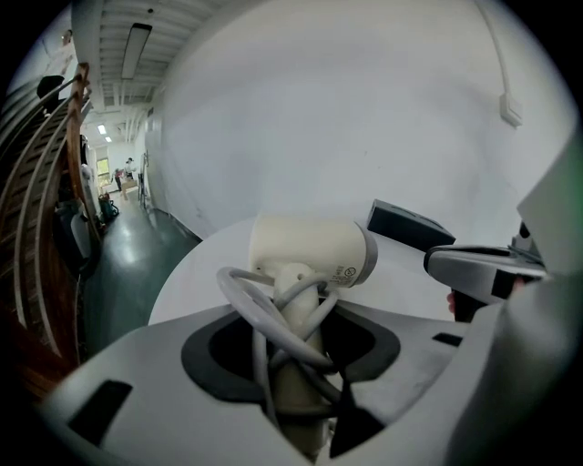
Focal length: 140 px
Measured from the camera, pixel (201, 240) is 1.336 metres away.
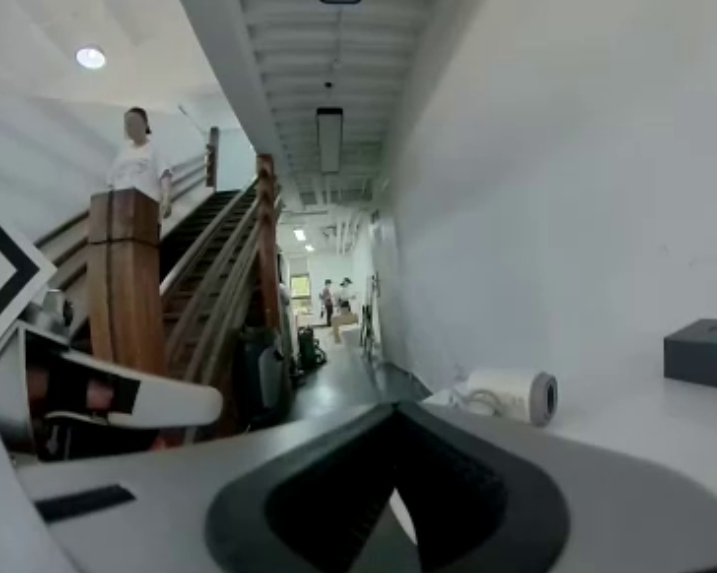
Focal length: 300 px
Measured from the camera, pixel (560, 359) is 0.793 metres away.
